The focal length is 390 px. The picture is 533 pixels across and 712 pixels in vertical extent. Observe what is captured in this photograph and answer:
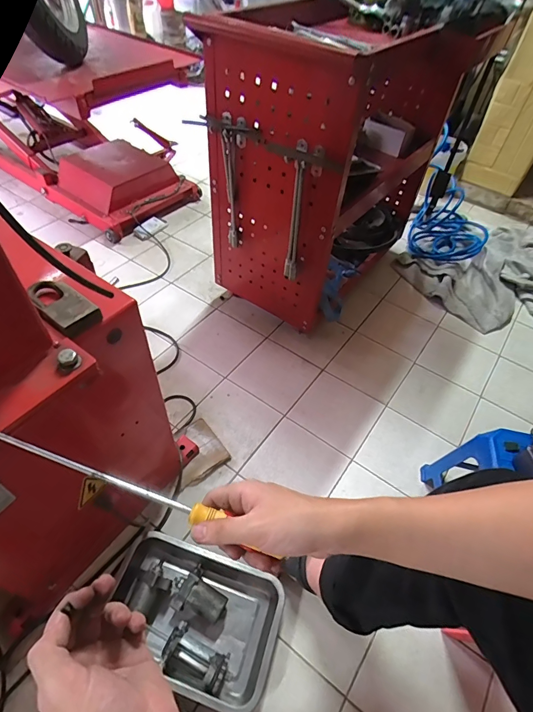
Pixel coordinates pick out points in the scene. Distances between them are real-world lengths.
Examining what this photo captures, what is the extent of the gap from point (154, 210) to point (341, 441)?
1.197 m

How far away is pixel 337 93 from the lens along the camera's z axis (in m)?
0.698

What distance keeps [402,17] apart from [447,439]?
109.7 cm

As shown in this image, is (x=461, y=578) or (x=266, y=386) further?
(x=266, y=386)

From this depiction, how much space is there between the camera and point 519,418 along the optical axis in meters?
1.109

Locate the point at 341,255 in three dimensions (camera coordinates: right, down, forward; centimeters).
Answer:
(25.2, -33.4, 131.7)

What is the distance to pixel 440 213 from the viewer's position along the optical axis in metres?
1.654

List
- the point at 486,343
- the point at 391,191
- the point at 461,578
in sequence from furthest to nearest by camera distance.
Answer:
1. the point at 391,191
2. the point at 486,343
3. the point at 461,578

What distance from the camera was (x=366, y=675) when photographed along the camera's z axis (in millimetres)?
684

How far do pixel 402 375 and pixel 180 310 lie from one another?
73.4cm

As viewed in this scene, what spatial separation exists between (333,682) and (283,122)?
1.073 meters

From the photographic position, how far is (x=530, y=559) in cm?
29.1

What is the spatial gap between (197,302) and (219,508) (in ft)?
3.369

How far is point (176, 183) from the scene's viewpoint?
1668 mm

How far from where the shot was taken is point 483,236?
5.196 feet

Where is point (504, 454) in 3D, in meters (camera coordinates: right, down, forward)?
(0.435, 0.180, 0.711)

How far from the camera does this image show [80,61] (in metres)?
1.339

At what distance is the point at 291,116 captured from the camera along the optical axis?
0.790 m

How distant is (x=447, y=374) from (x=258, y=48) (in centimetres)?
95.3

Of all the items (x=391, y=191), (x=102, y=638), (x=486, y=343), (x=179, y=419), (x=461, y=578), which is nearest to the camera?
(x=102, y=638)

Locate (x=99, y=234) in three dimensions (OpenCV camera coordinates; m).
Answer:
(-0.660, -0.475, 1.535)

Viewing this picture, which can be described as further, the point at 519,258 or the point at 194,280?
the point at 519,258
